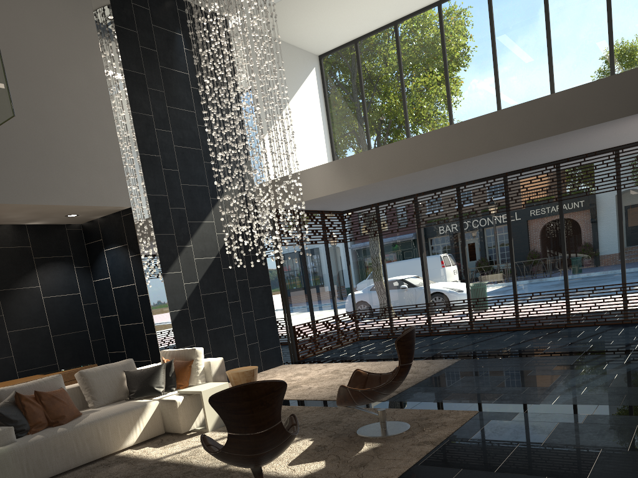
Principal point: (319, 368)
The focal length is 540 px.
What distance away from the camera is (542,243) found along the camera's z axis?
30.6 ft

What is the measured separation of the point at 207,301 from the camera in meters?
8.48

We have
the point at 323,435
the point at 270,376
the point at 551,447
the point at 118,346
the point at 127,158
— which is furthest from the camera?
the point at 270,376

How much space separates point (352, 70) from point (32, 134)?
673cm

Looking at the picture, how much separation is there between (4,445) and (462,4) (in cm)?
982

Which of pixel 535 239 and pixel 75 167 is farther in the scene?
pixel 535 239

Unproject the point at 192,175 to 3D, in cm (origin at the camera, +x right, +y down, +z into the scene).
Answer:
(-195, -296, 827)

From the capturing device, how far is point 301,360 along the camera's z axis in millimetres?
10165

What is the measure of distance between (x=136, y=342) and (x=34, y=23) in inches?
162

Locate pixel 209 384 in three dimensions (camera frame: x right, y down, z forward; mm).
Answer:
(-1237, 192, 6044)

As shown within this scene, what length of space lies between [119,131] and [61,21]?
1.35 m

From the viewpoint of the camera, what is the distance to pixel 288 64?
33.6ft

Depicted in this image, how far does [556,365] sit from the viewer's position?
6590mm

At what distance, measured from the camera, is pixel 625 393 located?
16.4ft

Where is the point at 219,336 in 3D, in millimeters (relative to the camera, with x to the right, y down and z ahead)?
(-1602, -509, 8658)

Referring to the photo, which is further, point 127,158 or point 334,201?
point 334,201

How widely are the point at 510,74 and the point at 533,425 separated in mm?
7259

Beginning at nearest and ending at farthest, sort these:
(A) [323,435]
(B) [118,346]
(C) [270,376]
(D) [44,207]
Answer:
1. (A) [323,435]
2. (D) [44,207]
3. (B) [118,346]
4. (C) [270,376]

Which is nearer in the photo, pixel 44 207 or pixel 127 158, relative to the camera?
pixel 44 207

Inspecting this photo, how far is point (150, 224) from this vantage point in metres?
7.64

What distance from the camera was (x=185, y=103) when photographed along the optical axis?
26.9 ft

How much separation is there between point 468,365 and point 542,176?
13.2 ft

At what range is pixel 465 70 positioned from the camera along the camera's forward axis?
9.46 m
